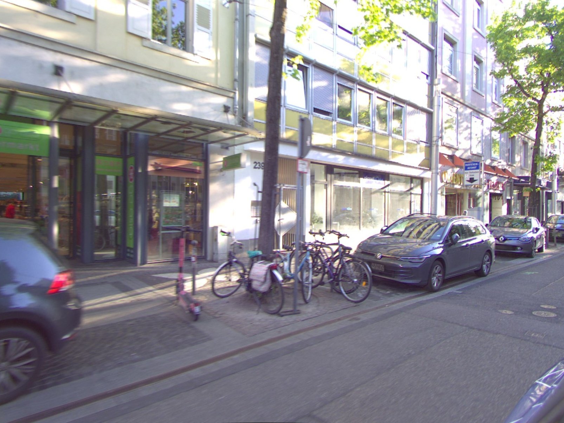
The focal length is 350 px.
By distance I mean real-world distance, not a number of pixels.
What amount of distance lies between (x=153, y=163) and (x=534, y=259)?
479 inches

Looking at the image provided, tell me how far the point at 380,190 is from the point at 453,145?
7.12m

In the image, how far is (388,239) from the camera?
7.62 metres

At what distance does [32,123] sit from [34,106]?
147 centimetres

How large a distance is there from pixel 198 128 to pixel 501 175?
25.2 metres

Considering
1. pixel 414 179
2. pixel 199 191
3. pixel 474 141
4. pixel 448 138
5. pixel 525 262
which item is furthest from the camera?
pixel 474 141

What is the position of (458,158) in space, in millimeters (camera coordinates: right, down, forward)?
(9905, -2889, 20220)

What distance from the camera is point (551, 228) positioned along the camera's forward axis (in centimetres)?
1620

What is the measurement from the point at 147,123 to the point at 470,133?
20121 mm

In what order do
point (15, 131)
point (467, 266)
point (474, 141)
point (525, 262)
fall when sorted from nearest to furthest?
point (15, 131) → point (467, 266) → point (525, 262) → point (474, 141)

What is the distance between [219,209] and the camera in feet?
31.6

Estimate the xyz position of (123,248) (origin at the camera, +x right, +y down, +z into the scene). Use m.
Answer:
(-4.04, 0.91, 8.73)

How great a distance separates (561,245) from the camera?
16.4 meters

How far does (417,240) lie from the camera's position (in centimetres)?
734

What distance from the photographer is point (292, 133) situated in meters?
11.5

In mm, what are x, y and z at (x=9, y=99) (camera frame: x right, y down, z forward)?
(-4620, -1818, 5687)

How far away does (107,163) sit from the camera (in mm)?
8457

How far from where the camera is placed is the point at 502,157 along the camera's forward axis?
2555 centimetres

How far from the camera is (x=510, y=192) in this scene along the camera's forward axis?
26955 mm

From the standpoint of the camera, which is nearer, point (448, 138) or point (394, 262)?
point (394, 262)

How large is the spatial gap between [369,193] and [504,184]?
43.5 ft

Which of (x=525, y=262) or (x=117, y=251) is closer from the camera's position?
(x=117, y=251)

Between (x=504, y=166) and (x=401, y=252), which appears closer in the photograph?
(x=401, y=252)
